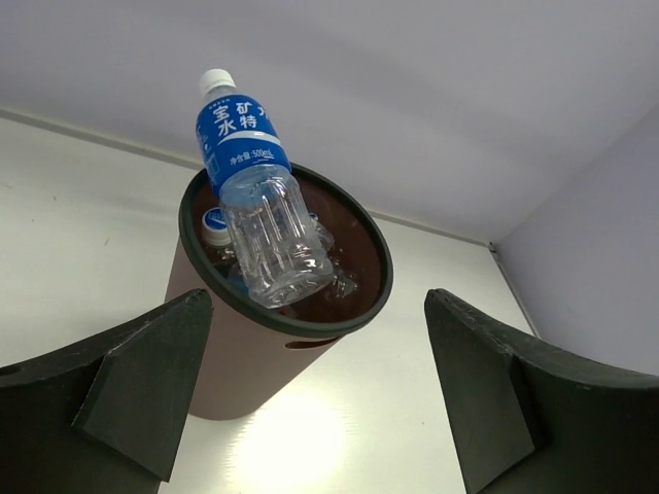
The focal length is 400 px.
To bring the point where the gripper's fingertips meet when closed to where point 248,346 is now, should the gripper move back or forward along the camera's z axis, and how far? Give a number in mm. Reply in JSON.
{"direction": "forward", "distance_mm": 169}

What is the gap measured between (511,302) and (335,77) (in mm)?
628

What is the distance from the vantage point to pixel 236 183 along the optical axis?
0.295 meters

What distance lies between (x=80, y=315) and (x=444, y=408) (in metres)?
0.522

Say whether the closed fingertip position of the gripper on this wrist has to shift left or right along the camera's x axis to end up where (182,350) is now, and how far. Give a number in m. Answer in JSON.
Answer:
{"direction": "left", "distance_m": 0.040}

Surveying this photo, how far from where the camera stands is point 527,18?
0.641m

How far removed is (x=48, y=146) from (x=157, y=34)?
0.228 m

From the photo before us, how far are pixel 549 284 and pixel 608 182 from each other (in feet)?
0.843

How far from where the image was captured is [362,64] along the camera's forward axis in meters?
0.652

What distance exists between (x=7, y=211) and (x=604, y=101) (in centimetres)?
102.4

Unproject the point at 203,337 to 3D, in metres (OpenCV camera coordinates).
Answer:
(-0.047, 0.031, 0.146)

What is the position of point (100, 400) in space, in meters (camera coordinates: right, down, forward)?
(-0.047, 0.030, 0.080)

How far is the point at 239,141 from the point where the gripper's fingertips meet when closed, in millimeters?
191

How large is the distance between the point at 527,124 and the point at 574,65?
12.4 centimetres

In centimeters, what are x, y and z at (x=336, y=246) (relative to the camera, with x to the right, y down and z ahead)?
(0.4, -0.7, 42.1)

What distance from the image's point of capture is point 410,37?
0.632 m

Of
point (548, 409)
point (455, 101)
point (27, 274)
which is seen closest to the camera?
point (548, 409)

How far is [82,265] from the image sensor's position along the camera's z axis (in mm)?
495

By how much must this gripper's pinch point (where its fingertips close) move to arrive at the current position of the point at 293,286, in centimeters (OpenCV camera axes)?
(-2.2, 0.8, 13.9)

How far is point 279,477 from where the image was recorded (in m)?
0.450

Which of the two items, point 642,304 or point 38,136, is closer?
point 38,136

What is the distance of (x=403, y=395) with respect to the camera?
60.5 cm

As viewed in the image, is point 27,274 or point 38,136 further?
point 38,136

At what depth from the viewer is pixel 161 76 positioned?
24.05 inches

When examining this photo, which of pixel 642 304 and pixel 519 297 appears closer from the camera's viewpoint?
pixel 642 304

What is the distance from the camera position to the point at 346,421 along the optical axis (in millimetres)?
533

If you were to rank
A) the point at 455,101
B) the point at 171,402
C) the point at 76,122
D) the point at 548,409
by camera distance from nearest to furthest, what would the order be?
the point at 548,409 → the point at 171,402 → the point at 76,122 → the point at 455,101
